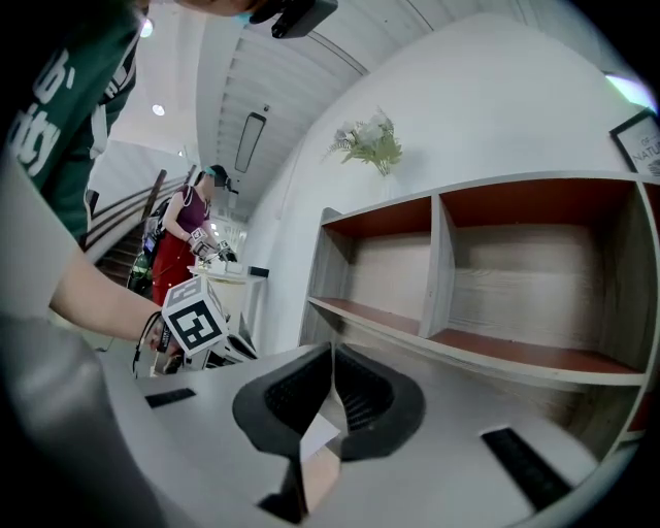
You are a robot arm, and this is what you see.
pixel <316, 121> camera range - 146 centimeters
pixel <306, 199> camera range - 97 centimeters
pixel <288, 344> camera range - 75 centimeters
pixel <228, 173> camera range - 273 centimeters
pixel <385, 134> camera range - 33 centimeters
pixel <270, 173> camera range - 272 centimeters
